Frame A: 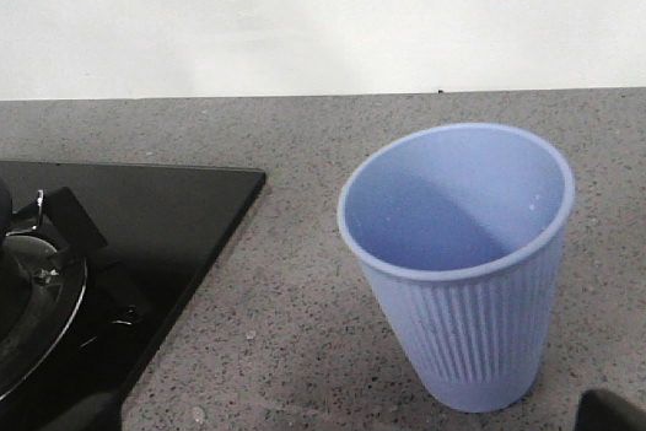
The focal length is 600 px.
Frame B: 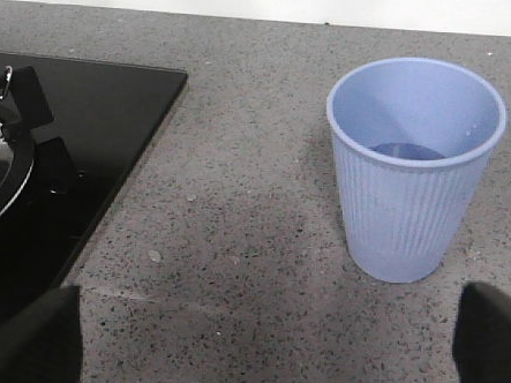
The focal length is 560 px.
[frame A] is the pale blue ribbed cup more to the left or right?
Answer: right
